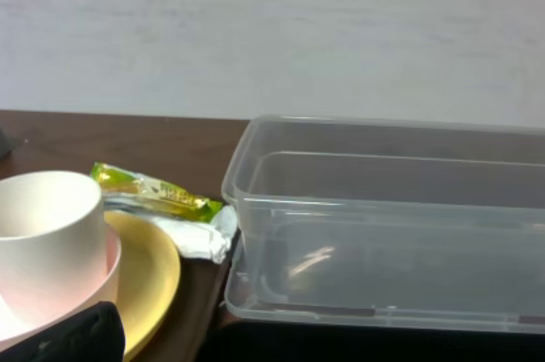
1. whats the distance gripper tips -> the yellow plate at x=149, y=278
10.1 inches.
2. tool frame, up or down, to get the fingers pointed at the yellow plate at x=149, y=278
Down.
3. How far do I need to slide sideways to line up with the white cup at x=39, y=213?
Left by 7.5 inches.
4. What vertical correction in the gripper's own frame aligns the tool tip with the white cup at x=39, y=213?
Down by 2.5 inches.
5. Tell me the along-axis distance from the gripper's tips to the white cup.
6.8 inches.
